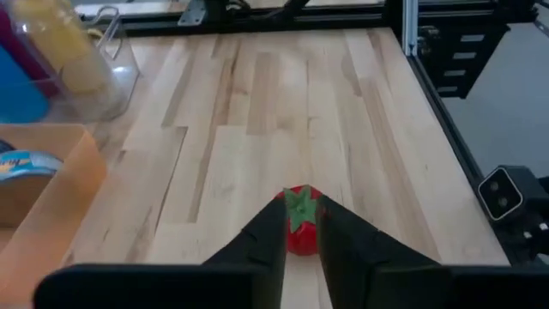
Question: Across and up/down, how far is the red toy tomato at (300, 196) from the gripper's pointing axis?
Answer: 11mm to the right, then 67mm down

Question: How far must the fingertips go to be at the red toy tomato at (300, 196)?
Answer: Roughly 148mm

